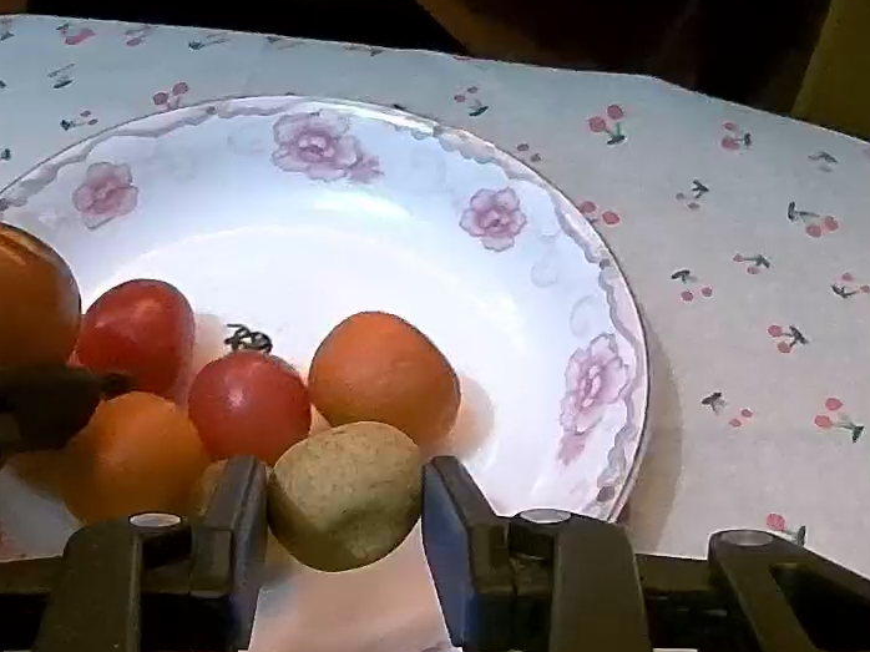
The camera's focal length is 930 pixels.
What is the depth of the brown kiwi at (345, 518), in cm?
15.4
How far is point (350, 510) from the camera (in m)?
0.146
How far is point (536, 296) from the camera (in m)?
0.241
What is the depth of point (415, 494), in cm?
15.0
